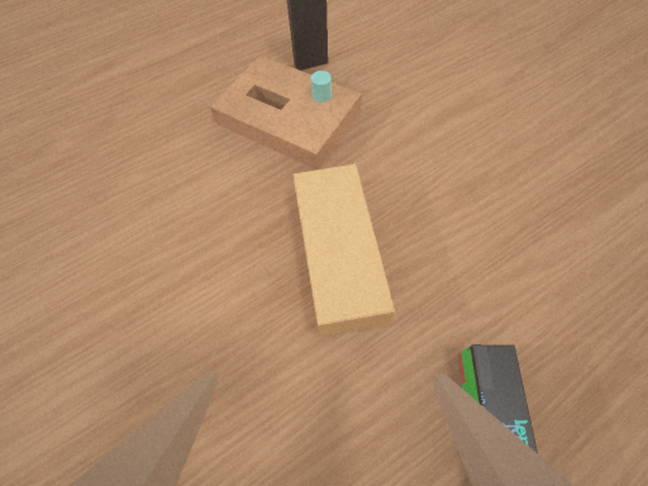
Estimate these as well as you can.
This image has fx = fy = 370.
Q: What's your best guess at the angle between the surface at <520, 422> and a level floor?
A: Approx. 0 deg.
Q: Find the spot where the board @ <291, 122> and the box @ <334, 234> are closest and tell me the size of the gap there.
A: Approx. 0.7 inches.
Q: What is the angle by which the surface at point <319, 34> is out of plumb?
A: Approx. 0 deg.
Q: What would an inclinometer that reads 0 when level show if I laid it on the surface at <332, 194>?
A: Approx. 0 deg.
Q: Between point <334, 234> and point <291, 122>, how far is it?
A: Approx. 3.7 inches.
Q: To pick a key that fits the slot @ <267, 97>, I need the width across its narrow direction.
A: Approx. 0.5 inches.
